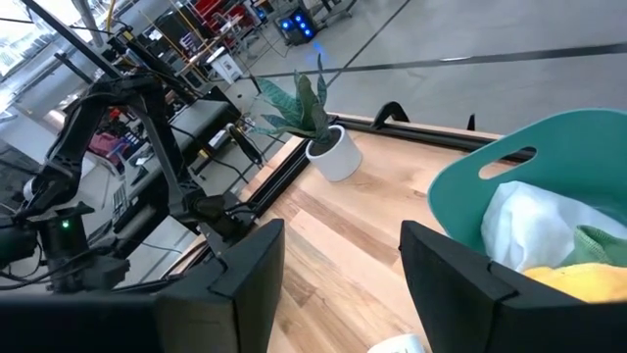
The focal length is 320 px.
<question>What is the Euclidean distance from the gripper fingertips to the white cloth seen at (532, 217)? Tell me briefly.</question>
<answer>Estimated at 11.1 inches.</answer>
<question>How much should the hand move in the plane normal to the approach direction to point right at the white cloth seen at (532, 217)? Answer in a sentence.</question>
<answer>The gripper should go 7.9 inches right and 3.4 inches down.</answer>
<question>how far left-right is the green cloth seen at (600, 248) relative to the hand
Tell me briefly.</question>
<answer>8.5 inches right, more or less.</answer>
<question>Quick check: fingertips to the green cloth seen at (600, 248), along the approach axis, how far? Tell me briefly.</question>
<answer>Roughly 4.7 inches ahead of the tips.</answer>
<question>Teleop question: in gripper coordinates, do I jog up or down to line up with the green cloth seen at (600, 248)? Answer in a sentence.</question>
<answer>Go down.</answer>
